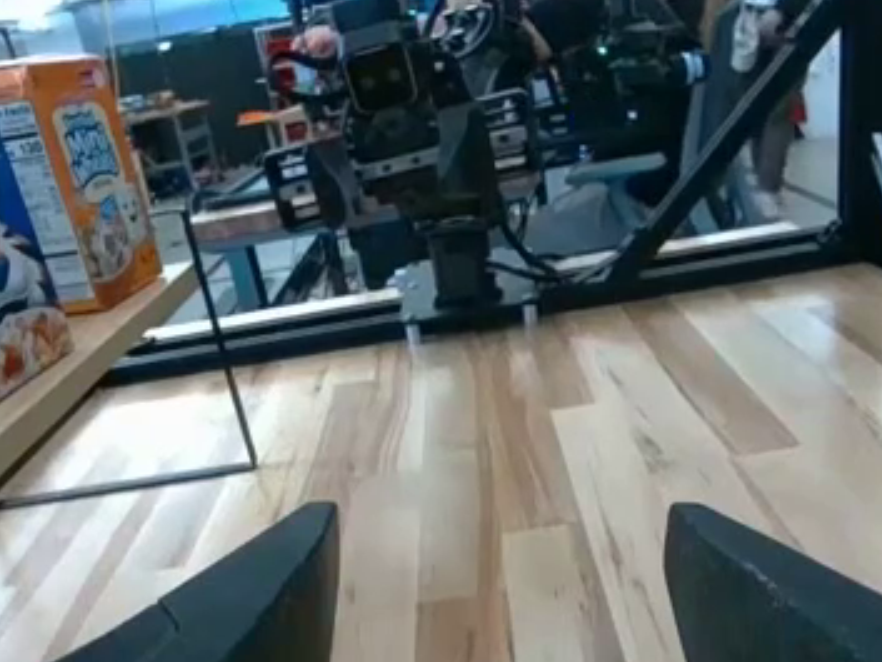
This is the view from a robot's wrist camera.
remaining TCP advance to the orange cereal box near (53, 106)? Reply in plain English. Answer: Along where the gripper points, the separation between its tips and the orange cereal box near (53, 106) is 12.5 inches.
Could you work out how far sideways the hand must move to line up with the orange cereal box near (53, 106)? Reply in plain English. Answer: To be in line with the orange cereal box near (53, 106), the fingertips should slide 7.8 inches left.
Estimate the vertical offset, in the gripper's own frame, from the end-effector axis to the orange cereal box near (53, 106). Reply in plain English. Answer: In the tool frame, the up-or-down offset from the tool line to the orange cereal box near (53, 106) is 2.2 inches up.
